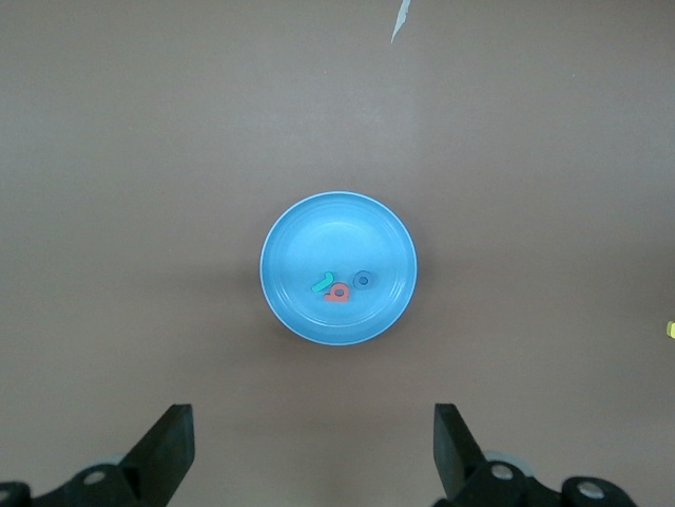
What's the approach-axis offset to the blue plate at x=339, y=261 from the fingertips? About 37.0 centimetres, forward only.
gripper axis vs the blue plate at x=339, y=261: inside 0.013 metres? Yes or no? no
